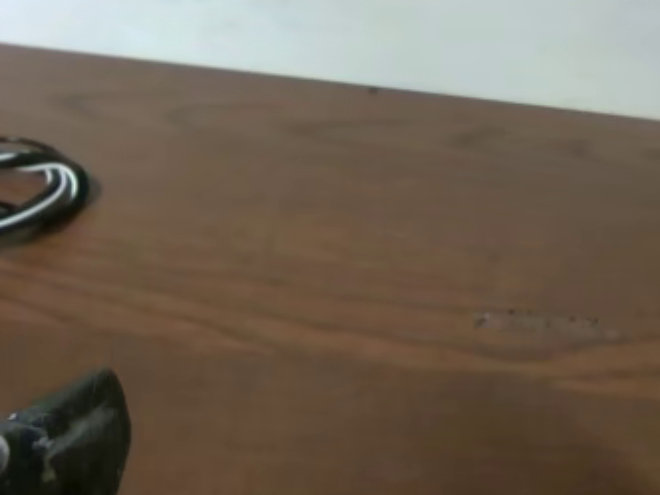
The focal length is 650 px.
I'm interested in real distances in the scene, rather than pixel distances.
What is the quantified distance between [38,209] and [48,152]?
0.068 meters

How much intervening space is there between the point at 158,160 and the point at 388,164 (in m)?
0.164

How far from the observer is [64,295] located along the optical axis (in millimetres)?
365

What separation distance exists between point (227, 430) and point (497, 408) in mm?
121

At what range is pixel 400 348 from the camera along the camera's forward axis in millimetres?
329

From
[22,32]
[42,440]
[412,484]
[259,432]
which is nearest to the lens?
[42,440]

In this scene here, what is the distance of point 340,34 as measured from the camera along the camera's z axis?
576 mm

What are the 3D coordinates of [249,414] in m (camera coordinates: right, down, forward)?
(-0.034, 0.073, 0.300)

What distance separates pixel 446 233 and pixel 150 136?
24.4 centimetres

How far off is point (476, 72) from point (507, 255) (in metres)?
0.245

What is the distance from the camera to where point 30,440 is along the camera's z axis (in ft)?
0.289

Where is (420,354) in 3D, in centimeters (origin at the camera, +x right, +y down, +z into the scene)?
(4.6, 5.4, 32.5)

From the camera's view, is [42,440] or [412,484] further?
[412,484]

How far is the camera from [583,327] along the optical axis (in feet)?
1.107

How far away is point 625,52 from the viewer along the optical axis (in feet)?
1.728

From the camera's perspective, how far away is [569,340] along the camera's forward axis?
0.329 meters

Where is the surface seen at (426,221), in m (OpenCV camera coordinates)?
(0.064, -0.017, 0.419)

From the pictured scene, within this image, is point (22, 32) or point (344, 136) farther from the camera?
point (22, 32)

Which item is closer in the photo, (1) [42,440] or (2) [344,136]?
(1) [42,440]

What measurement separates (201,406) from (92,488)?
0.690 feet

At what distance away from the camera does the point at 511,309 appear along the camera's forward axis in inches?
13.79

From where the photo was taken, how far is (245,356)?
0.327 m

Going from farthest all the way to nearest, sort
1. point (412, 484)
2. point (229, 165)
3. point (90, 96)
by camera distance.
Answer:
1. point (90, 96)
2. point (229, 165)
3. point (412, 484)
